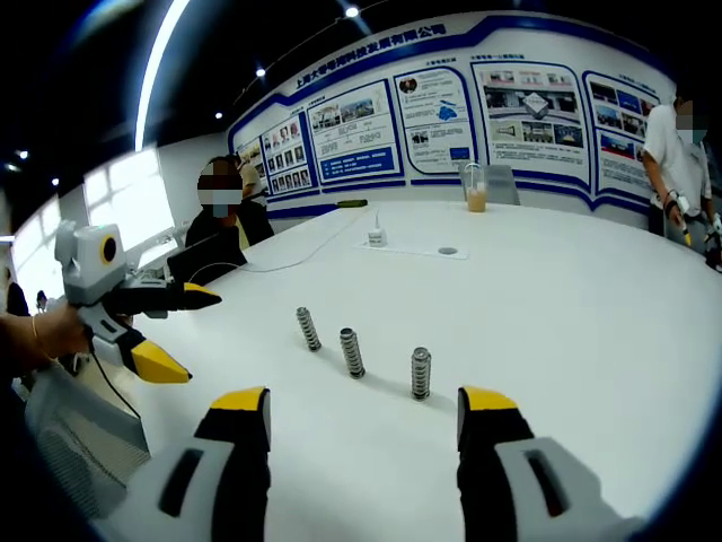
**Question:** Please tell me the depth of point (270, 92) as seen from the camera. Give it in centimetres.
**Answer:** Estimated at 253.6 cm.

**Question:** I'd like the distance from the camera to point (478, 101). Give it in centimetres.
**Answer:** Point (478, 101) sits about 140.6 cm away.

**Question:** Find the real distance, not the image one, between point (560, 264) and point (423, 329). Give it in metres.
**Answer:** Just about 0.330 m.

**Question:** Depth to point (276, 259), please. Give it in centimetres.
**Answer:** I'd say 61.8 cm.

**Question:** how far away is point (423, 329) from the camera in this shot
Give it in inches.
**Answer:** Maybe 11.0 in.

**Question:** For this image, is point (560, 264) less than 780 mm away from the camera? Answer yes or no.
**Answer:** yes

